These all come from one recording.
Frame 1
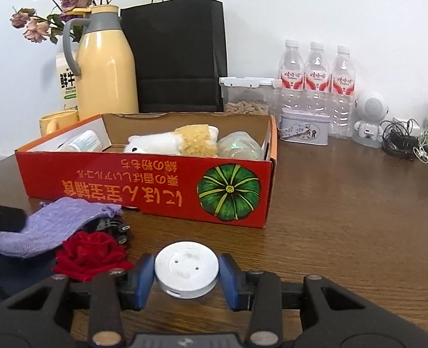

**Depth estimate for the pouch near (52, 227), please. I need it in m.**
It's roughly 0.218 m from the lens.

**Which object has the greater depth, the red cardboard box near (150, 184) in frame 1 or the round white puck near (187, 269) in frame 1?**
Farther: the red cardboard box

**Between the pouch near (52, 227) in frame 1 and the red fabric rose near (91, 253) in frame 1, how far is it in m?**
Estimated: 0.079 m.

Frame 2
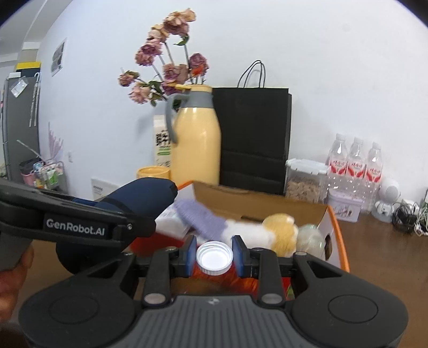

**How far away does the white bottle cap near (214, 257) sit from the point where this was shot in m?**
0.124 m or so.

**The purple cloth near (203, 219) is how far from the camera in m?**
Roughly 0.338 m.

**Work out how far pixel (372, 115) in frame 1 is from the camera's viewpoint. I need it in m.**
It's 0.549 m away.

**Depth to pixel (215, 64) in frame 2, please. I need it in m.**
Its depth is about 0.635 m.

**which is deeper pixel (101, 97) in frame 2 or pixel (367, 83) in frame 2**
Pixel (101, 97) in frame 2 is further.

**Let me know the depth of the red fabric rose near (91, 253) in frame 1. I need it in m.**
The red fabric rose near (91, 253) in frame 1 sits about 0.173 m away.

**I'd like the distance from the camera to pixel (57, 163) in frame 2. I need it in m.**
Depth: 1.400 m.

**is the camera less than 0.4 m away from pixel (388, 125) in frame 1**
no

